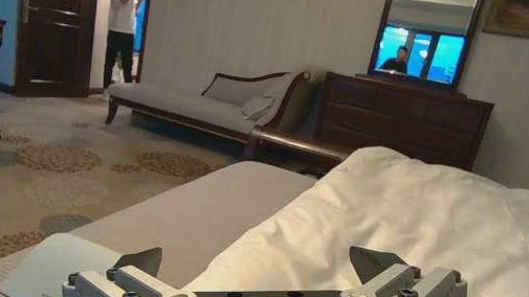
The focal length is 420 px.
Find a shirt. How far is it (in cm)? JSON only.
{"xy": [122, 14], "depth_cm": 444.3}
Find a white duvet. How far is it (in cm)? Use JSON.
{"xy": [438, 215], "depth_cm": 95.8}
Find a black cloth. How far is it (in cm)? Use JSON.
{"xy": [119, 43], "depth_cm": 454.1}
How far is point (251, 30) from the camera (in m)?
3.895
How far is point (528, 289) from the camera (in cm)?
67.3
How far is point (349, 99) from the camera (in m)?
3.140
